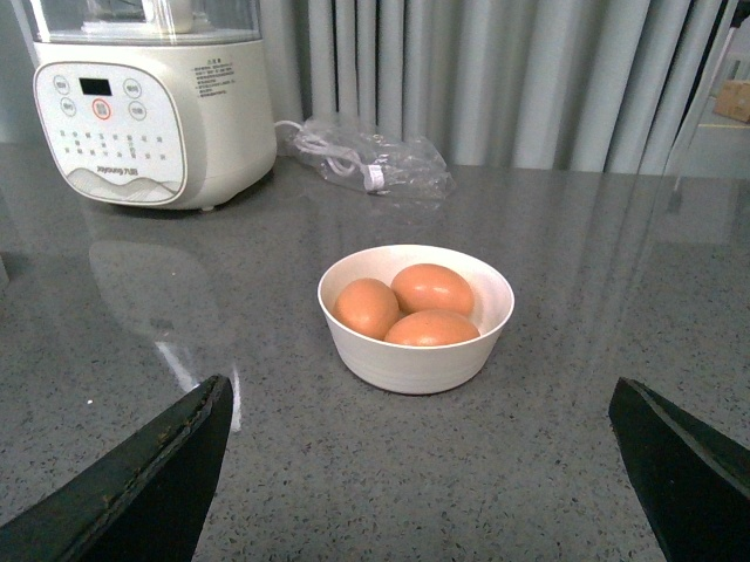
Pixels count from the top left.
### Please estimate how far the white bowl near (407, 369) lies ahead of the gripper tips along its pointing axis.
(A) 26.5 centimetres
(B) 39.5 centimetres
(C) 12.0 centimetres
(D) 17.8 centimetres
C

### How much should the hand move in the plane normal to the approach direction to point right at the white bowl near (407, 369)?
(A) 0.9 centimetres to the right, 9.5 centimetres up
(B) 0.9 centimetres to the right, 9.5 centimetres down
B

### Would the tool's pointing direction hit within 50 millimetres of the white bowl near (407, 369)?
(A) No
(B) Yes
A

